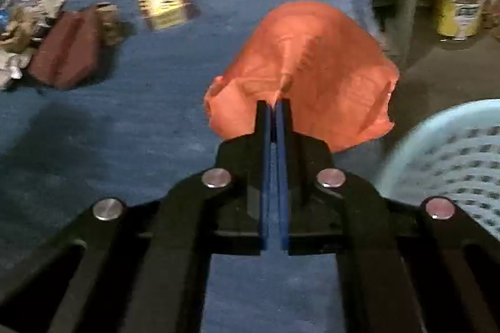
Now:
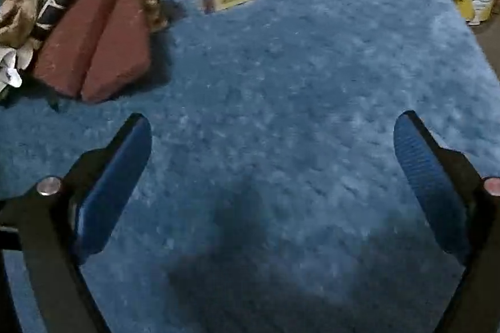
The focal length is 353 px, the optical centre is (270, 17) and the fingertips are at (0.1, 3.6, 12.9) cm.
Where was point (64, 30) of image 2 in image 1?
[48, 42]
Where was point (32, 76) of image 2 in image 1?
[27, 72]
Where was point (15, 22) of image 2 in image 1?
[16, 36]
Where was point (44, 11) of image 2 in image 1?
[36, 29]
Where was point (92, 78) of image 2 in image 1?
[61, 74]
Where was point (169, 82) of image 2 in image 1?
[112, 79]
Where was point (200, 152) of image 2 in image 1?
[117, 121]
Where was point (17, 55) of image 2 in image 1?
[18, 58]
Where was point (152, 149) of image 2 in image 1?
[90, 119]
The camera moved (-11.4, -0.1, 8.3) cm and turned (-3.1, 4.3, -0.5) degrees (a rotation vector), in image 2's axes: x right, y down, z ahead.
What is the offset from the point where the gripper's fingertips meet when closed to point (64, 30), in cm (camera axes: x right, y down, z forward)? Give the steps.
Match in image 1: (48, 42)
Lens distortion: too large to triangulate
Estimated depth ≈ 22.6 cm
Right of the camera ≈ -15.1 cm
Down from the camera ≈ 1.0 cm
Offset = (right, down, depth) − fingertips = (-15.1, 1.0, 22.6) − (0.1, 3.6, 12.9) = (-15.2, -2.6, 9.7) cm
If I closed now, would that point be between the fingertips? no
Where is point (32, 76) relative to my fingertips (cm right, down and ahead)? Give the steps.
Match in image 1: (27, 72)
Lens distortion: too large to triangulate
Estimated depth ≈ 21.6 cm
Right of the camera ≈ -17.8 cm
Down from the camera ≈ 4.4 cm
Offset = (right, down, depth) − fingertips = (-17.8, 4.4, 21.6) − (0.1, 3.6, 12.9) = (-17.9, 0.8, 8.7) cm
If I closed now, would that point be between the fingertips? no
